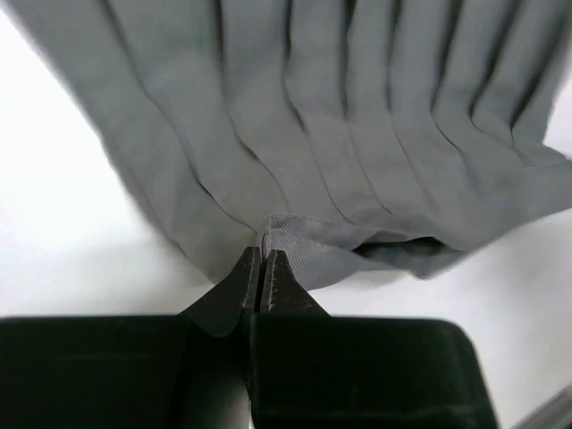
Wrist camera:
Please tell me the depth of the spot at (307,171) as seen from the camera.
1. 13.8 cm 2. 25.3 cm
2.
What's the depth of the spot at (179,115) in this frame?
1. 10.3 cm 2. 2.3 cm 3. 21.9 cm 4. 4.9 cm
3.
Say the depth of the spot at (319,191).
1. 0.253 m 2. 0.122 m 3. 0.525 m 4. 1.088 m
1.
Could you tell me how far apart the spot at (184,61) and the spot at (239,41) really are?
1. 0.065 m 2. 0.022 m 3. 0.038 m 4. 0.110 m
3.
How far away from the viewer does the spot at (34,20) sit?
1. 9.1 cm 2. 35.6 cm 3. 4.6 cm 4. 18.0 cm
4.
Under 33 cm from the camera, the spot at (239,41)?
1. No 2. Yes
2.
